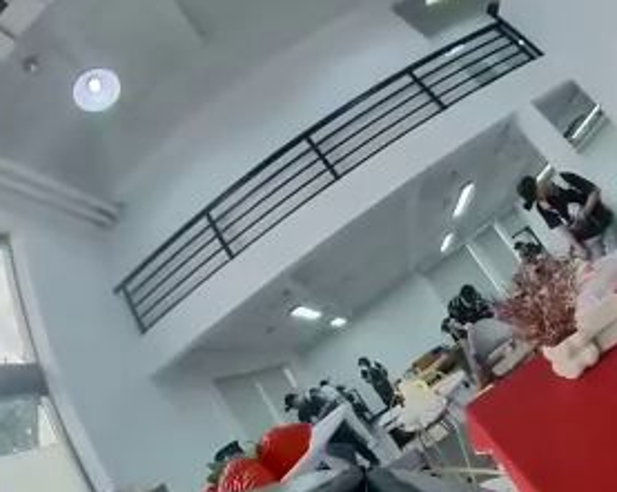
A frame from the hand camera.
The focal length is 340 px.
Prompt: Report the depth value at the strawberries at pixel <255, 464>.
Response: That's 163 mm.

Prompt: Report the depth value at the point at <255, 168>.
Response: That's 4046 mm.

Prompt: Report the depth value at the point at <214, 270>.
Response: That's 3898 mm.

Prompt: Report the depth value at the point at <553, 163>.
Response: That's 3030 mm.

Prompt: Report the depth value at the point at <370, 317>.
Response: That's 5588 mm.

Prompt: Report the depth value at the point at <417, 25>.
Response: That's 4204 mm.

